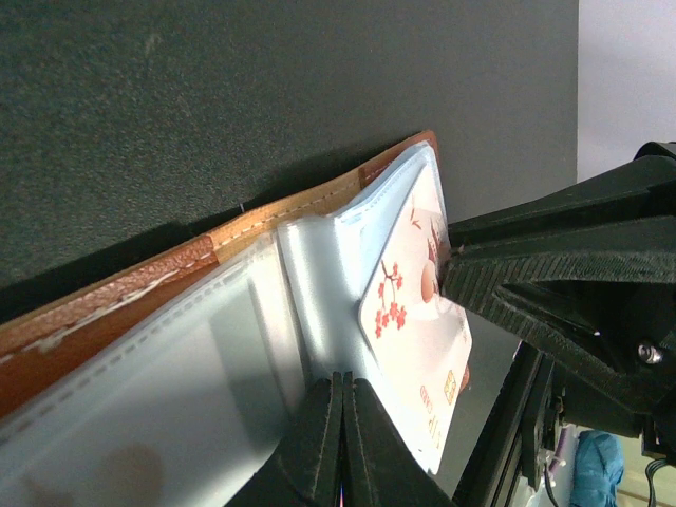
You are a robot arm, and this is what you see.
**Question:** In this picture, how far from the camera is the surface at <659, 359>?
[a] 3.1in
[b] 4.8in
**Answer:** [b]

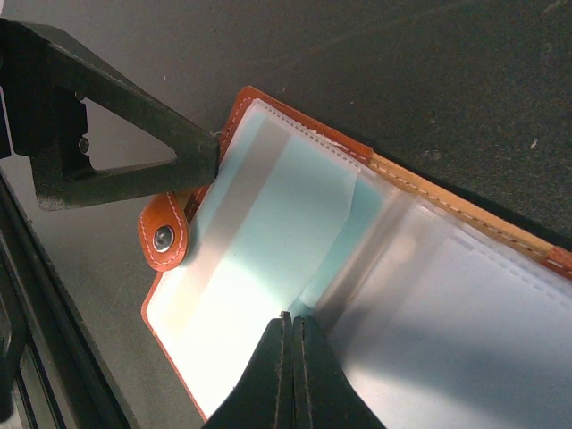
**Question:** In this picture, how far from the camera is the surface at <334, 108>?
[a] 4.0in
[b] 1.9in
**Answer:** [a]

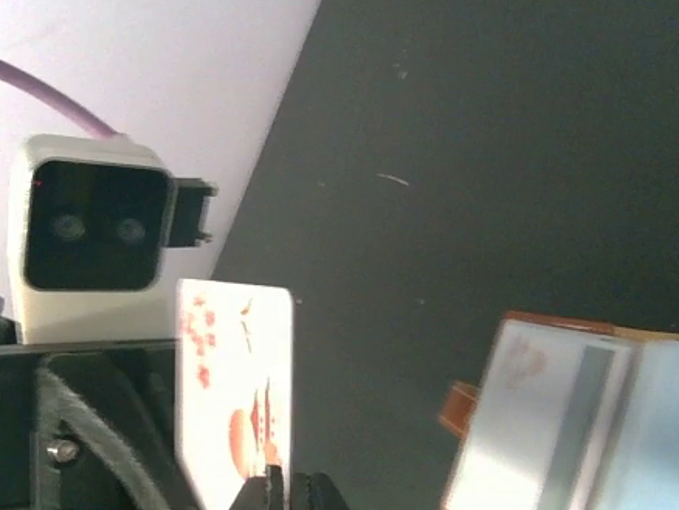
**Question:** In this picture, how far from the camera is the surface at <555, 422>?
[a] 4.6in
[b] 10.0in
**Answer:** [b]

